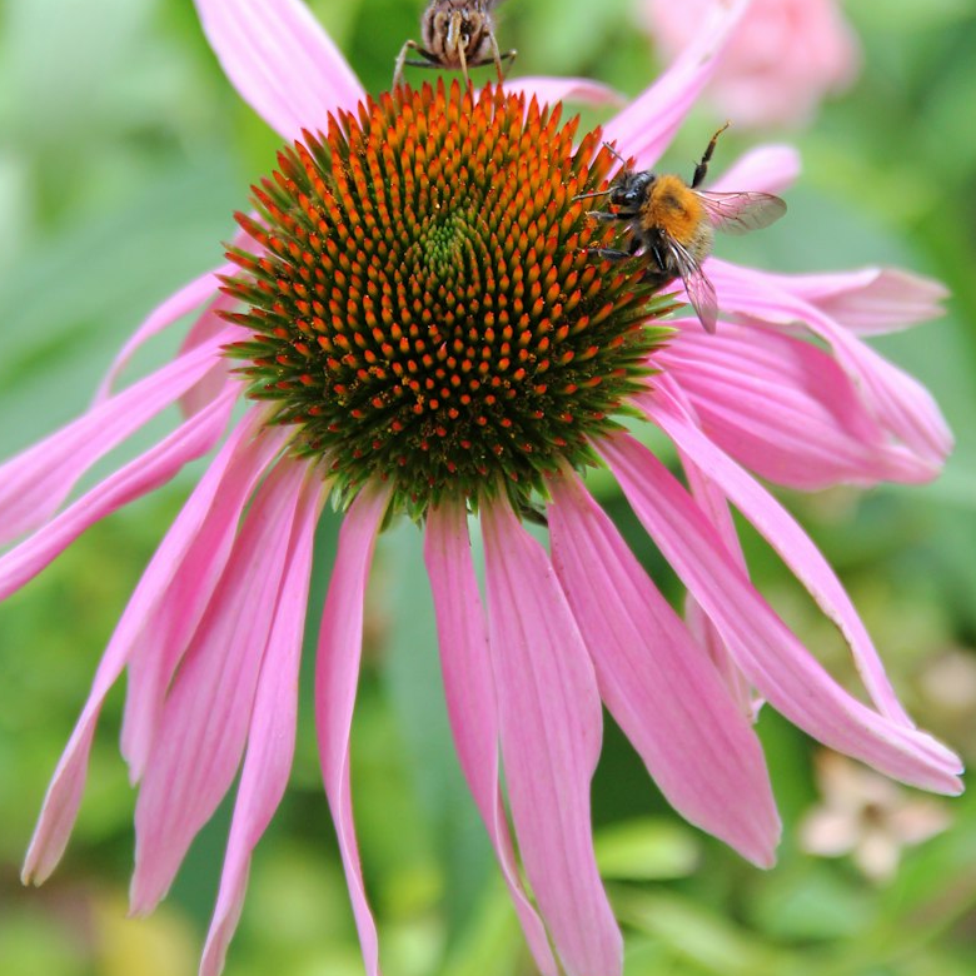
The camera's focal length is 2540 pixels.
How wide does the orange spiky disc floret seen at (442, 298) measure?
About 3.5 centimetres.
